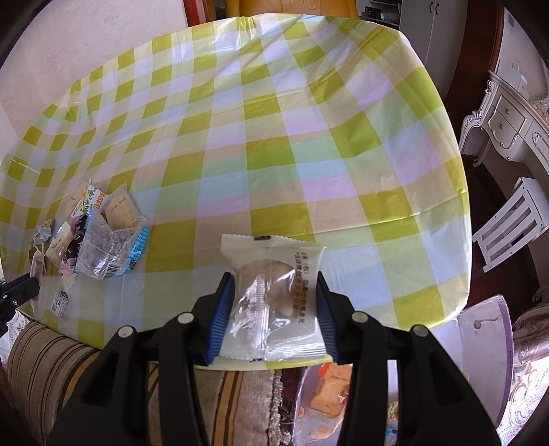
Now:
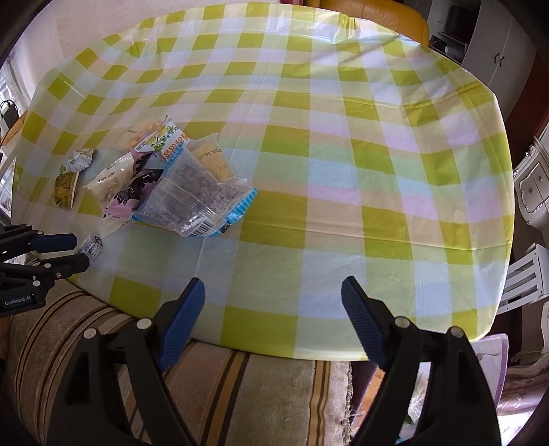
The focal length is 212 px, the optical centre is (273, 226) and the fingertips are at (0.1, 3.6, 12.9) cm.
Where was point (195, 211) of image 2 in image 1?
[100, 259]
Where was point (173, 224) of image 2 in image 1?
[90, 272]
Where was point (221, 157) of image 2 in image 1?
[127, 205]
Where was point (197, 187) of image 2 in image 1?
[99, 240]
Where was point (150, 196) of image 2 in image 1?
[79, 253]
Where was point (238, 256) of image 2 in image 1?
[146, 286]
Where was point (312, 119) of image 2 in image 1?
[209, 137]
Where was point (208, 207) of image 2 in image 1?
[107, 254]
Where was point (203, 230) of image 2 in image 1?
[113, 271]
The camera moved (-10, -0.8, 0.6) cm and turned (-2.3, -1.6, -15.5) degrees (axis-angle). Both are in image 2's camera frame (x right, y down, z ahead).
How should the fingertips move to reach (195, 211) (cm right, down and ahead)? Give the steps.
Same point in image 1: (100, 259)
Lens distortion: too large to triangulate
Depth ~ 14.3 cm
Right of the camera ~ -5.6 cm
Down from the camera ~ -1.0 cm
From the fingertips = (right, down, depth) - fingertips = (-5.6, -1.0, 14.3) - (0.1, 3.6, 12.9) = (-5.7, -4.6, 1.4) cm
If I closed now, would that point be between the fingertips? no
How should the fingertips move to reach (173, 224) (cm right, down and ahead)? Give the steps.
Same point in image 1: (90, 272)
Lens distortion: too large to triangulate
Depth ~ 13.9 cm
Right of the camera ~ -7.1 cm
Down from the camera ~ -0.1 cm
From the fingertips = (right, down, depth) - fingertips = (-7.1, -0.1, 13.9) - (0.1, 3.6, 12.9) = (-7.2, -3.7, 1.0) cm
If I closed now, would that point be between the fingertips? no
